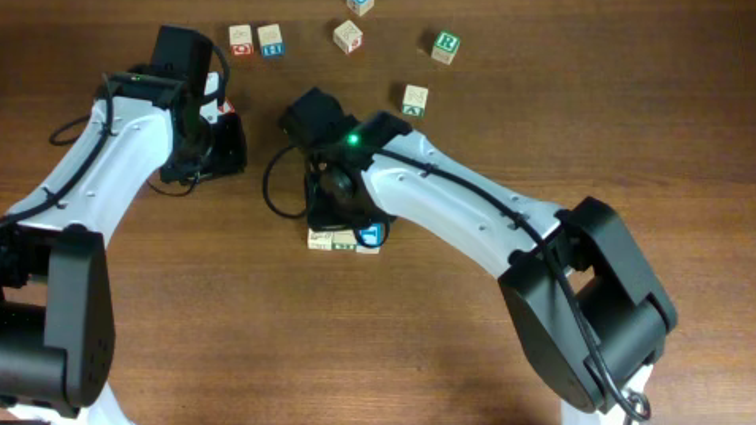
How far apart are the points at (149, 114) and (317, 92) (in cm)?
18.1
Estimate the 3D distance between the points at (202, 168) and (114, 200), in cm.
26.2
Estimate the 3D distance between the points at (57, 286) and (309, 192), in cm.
38.8
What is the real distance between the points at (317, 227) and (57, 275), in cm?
38.1
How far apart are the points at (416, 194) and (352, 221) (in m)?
0.237
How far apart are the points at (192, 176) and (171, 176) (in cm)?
2.5
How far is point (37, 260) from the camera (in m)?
0.495
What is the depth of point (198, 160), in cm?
77.9
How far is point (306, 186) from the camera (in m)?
0.816
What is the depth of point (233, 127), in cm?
81.6
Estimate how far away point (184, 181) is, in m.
0.819
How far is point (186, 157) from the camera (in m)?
0.769
